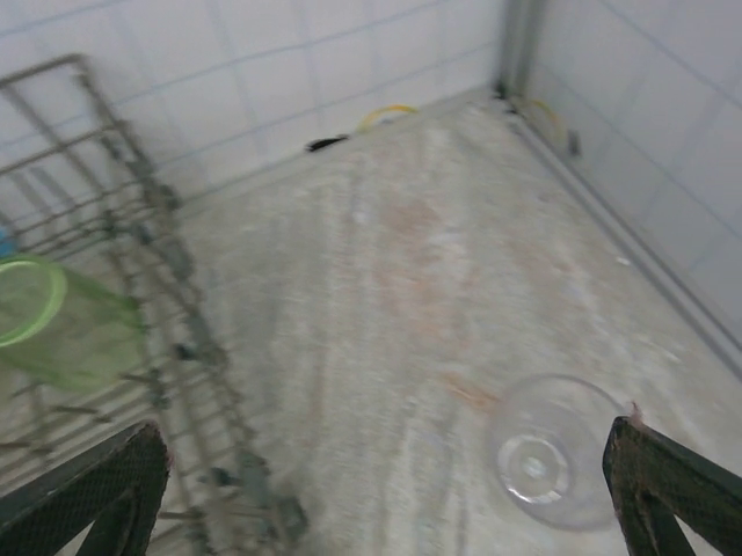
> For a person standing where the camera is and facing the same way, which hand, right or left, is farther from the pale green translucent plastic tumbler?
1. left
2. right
2
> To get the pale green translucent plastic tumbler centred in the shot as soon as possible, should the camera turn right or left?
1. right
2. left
2
